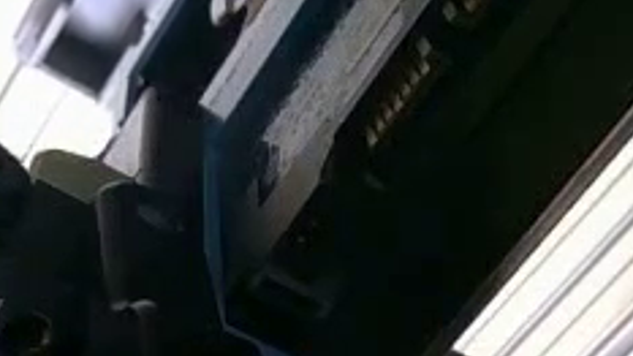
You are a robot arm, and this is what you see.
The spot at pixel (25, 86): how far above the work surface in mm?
It's 0 mm up.
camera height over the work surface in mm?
The camera is at 465 mm.
